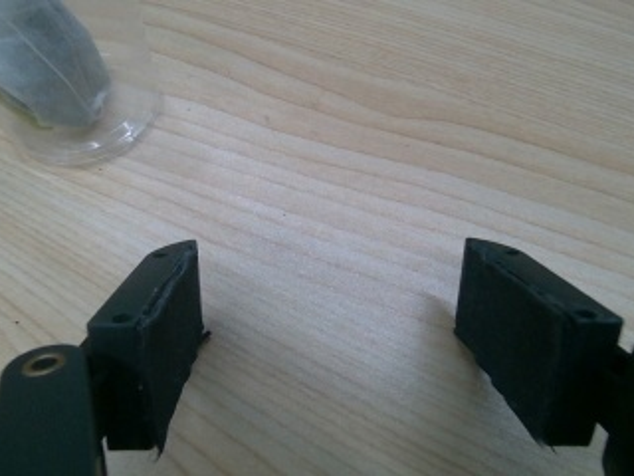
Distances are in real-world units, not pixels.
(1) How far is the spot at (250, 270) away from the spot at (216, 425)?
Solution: Approx. 0.038 metres.
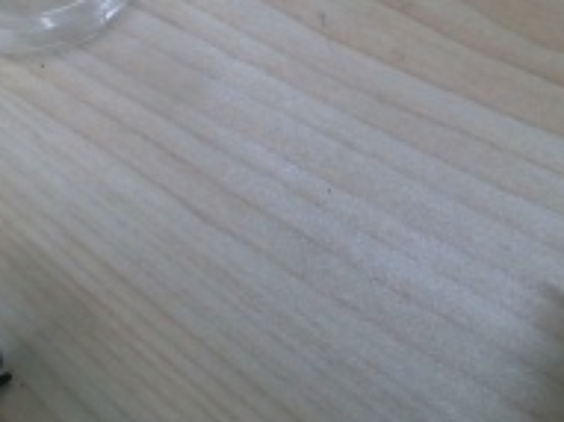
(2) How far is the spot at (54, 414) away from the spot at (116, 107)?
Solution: Approx. 0.054 metres.
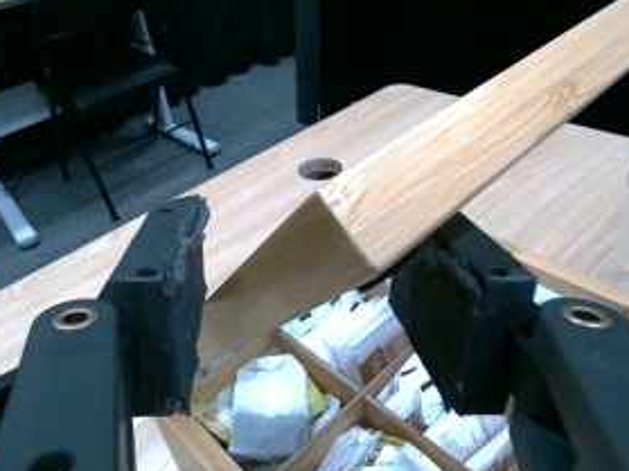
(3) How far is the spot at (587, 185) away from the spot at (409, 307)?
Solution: Approx. 0.466 metres.
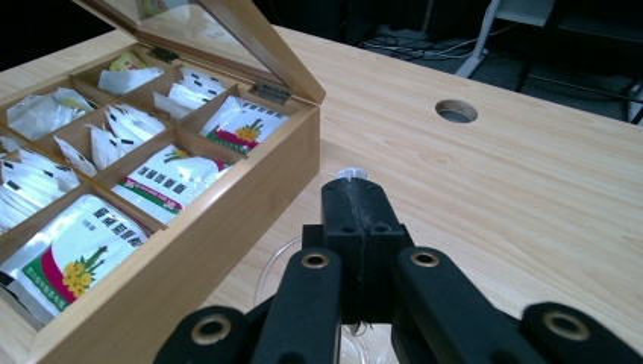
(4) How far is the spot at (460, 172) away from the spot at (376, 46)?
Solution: Approx. 1.876 metres.
